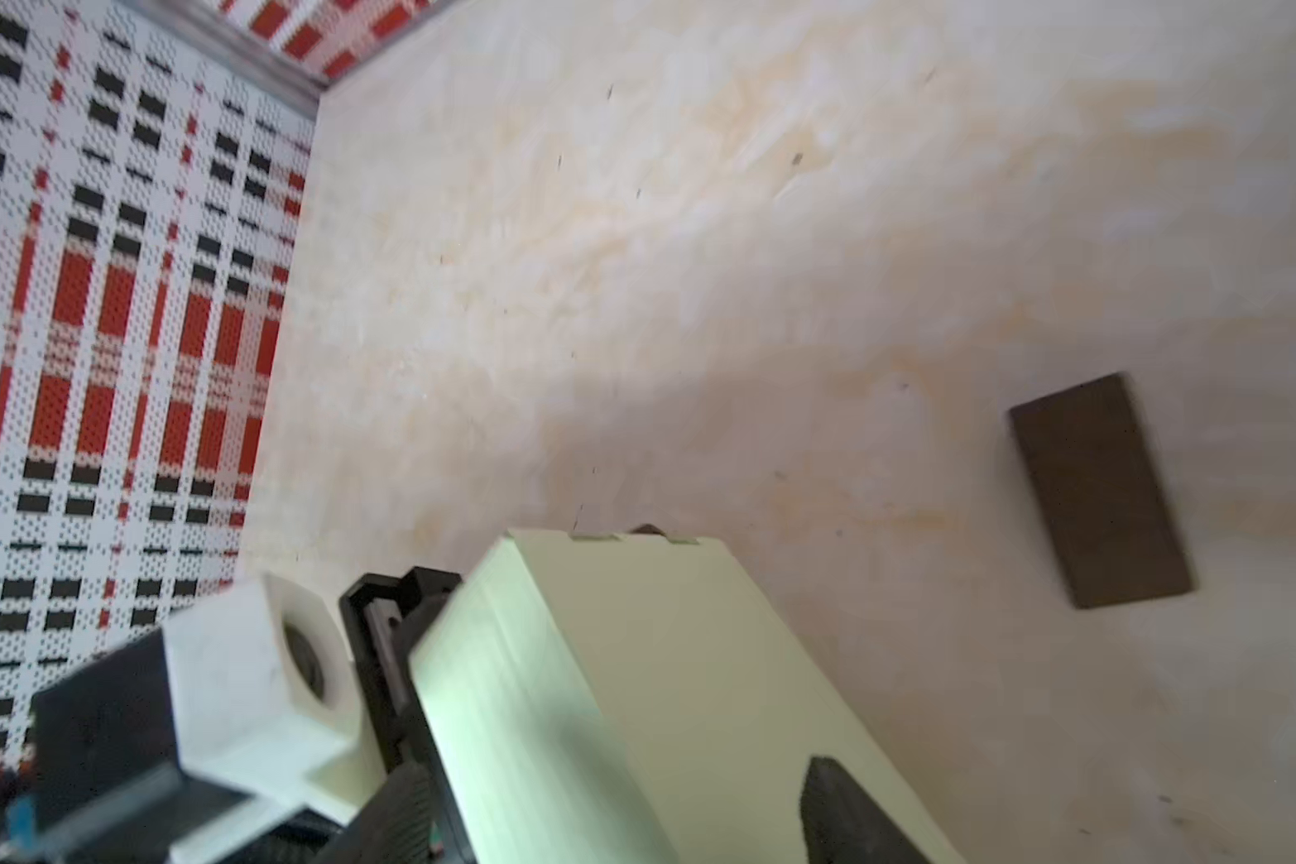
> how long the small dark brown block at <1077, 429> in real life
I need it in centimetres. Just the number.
6.4
